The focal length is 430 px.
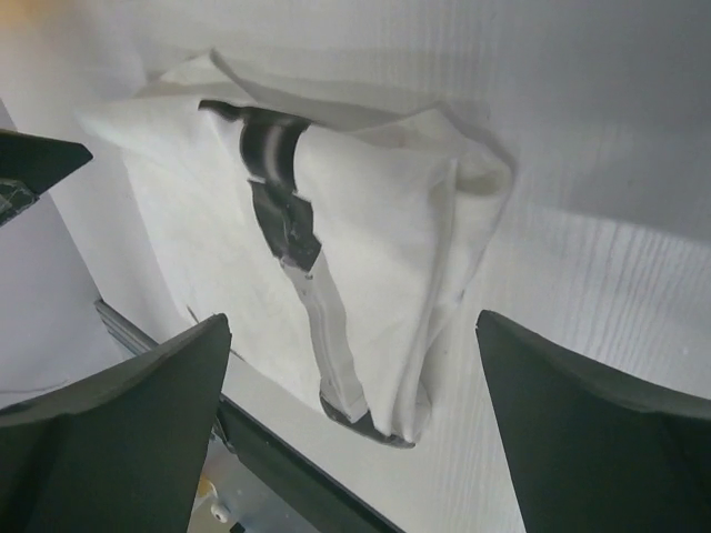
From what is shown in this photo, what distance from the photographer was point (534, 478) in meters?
0.10

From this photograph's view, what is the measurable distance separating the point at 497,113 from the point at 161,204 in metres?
0.24

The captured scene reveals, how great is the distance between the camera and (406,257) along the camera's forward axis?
0.603 feet

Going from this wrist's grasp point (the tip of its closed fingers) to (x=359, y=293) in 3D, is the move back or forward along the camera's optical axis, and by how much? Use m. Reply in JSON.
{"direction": "forward", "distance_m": 0.074}

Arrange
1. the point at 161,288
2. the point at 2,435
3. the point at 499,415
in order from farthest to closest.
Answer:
the point at 161,288
the point at 499,415
the point at 2,435

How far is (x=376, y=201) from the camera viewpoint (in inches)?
7.00

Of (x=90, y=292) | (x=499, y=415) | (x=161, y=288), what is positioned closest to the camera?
(x=499, y=415)

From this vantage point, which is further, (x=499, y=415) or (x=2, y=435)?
(x=499, y=415)

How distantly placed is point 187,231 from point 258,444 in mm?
368

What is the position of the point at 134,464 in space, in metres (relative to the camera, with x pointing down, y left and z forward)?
(0.038, 0.044, 0.086)

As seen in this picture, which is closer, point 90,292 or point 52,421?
point 52,421

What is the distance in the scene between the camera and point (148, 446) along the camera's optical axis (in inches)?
3.60

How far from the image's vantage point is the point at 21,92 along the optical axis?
1.680ft

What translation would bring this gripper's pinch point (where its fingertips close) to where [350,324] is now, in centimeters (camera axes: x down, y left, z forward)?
(1.1, 0.2, 8.8)

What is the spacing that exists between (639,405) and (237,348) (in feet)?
1.00

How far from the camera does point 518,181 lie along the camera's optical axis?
0.17m

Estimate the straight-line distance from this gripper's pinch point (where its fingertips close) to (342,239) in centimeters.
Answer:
6.6

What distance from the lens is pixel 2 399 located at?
0.77 metres

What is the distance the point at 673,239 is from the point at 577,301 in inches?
1.75

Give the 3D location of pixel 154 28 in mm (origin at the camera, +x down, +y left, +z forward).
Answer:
(-157, 130, 276)

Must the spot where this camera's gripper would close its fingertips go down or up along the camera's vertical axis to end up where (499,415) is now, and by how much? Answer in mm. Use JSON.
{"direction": "down", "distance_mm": 25}

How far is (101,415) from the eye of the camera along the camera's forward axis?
75mm

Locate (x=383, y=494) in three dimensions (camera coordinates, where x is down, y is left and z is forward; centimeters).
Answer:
(20.5, -2.5, 39.7)

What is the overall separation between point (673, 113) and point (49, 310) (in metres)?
0.93

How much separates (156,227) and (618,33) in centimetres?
30.1

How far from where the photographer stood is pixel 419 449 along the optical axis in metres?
0.32
